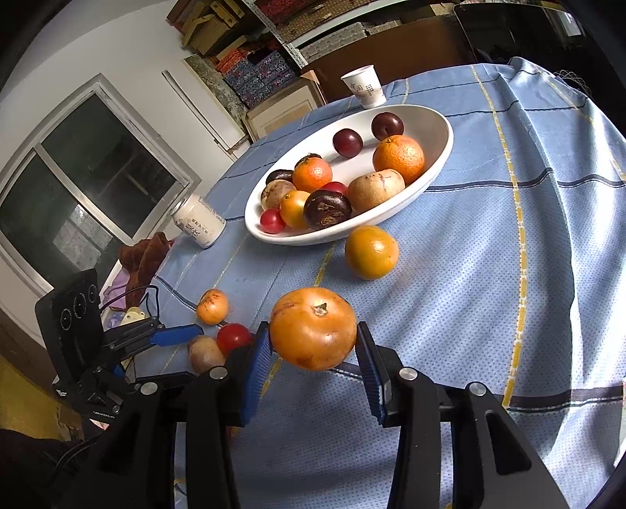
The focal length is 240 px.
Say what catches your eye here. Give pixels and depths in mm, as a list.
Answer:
- round orange fruit (313, 329): 106 mm
- bench (508, 234): 128 mm

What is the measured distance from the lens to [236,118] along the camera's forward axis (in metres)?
1.489

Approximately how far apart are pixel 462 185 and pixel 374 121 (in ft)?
0.476

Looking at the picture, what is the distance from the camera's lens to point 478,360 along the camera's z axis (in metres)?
0.102

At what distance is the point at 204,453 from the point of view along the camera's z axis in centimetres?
4.2

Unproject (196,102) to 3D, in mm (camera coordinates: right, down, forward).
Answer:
(-815, -1137, 1233)

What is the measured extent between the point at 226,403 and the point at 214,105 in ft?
6.179

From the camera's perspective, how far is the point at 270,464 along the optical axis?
4.83 inches

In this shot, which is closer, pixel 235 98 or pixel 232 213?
pixel 232 213

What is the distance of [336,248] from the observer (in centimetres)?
21.7

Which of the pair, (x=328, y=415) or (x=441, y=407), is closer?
(x=441, y=407)

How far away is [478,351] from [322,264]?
0.146 metres

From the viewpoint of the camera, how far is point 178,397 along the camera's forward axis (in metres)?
0.066

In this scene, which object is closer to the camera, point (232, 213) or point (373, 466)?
point (373, 466)

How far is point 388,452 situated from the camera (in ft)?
0.322

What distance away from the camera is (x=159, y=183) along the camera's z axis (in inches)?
50.30

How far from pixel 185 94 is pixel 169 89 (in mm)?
130

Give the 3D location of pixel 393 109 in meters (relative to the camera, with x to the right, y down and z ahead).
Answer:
(0.110, -0.221, 0.272)
